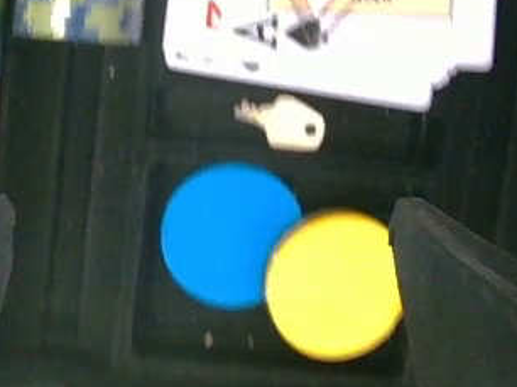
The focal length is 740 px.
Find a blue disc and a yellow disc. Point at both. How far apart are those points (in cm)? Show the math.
Blue disc: pixel (230, 215), depth ≈ 25.2 cm
Yellow disc: pixel (335, 299), depth ≈ 24.8 cm
Gap in the image plane ≈ 4.5 cm
Depth gap = 25.2 - 24.8 = 0.4 cm
Straight-line distance = √(gap in the image plane² + depth gap²) = √(4.5² + 0.4²) = 4.5 cm
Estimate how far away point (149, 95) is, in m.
0.237
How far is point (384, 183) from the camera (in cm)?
25.7
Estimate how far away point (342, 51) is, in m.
0.235
